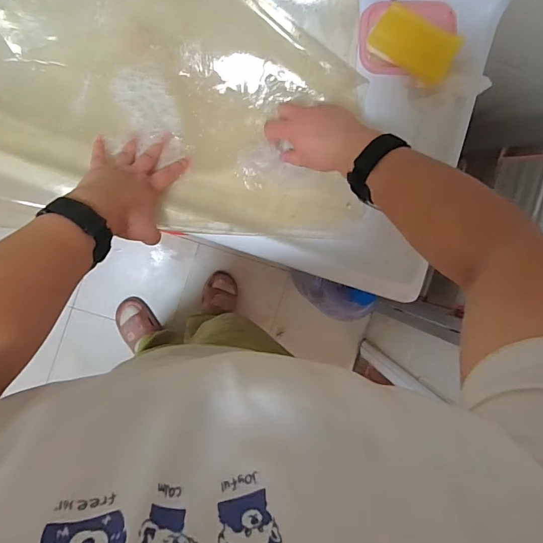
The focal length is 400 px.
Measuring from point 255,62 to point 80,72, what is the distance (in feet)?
0.73

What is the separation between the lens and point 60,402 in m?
0.23

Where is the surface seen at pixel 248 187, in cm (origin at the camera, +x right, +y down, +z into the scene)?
(-3.2, -11.3, 51.4)

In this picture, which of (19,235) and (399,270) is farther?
(399,270)

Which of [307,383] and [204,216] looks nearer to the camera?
[307,383]

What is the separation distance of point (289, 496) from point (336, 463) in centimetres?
2.8

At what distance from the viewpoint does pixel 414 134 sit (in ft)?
1.83

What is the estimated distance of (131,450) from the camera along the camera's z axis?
0.722 feet

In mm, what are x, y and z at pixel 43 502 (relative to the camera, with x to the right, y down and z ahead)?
(-101, 99, 188)

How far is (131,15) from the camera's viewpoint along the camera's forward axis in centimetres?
45.2

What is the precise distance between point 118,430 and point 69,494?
38 millimetres

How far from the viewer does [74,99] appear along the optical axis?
462mm

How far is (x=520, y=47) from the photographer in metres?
0.81

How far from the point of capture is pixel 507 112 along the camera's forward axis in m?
0.89

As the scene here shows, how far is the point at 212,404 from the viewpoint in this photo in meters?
0.26

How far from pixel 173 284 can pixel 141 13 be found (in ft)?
2.92

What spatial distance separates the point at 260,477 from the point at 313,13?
51.7 cm

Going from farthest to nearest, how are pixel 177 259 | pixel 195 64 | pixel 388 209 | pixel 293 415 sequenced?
pixel 177 259, pixel 195 64, pixel 388 209, pixel 293 415

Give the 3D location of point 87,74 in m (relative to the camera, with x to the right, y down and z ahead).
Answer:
(-0.234, -0.249, 0.459)

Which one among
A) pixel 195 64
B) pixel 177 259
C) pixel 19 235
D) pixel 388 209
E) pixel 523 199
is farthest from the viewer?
pixel 177 259

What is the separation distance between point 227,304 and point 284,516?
107.1 centimetres

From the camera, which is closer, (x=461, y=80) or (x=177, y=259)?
(x=461, y=80)

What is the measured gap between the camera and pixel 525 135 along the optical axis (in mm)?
863
